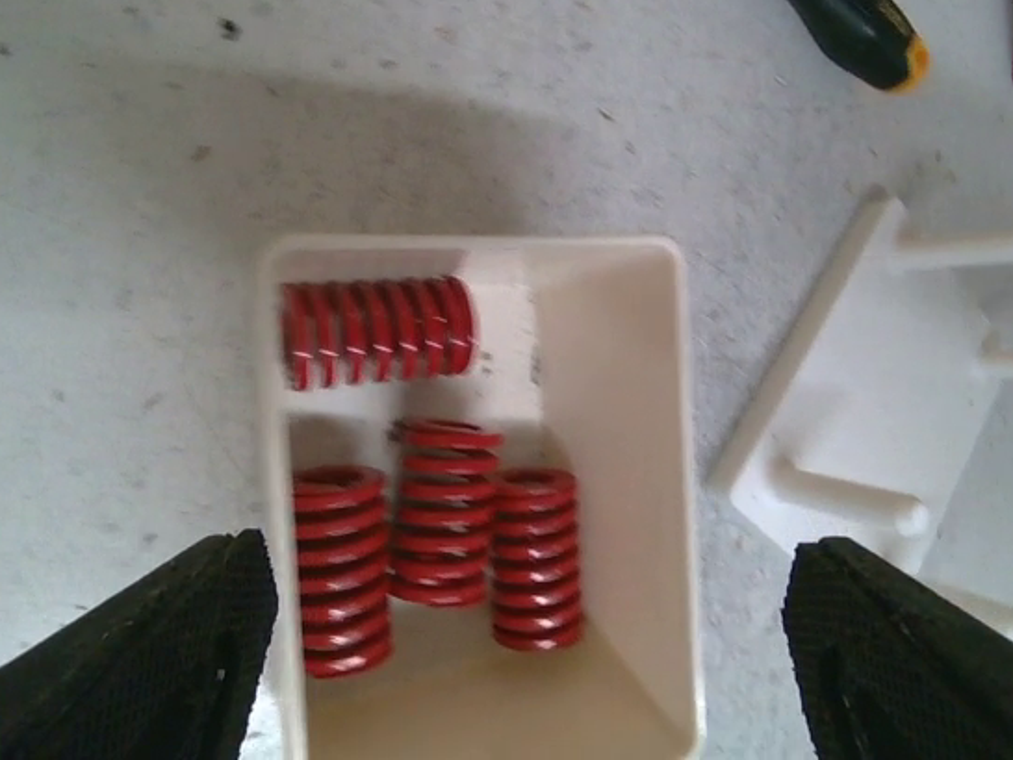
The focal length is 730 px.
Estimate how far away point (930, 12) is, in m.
0.357
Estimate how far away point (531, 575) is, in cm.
21.7
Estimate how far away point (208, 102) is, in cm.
20.7
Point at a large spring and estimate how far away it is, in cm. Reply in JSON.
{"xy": [342, 532], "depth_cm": 19.0}
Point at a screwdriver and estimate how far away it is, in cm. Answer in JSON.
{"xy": [858, 26], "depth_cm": 29.8}
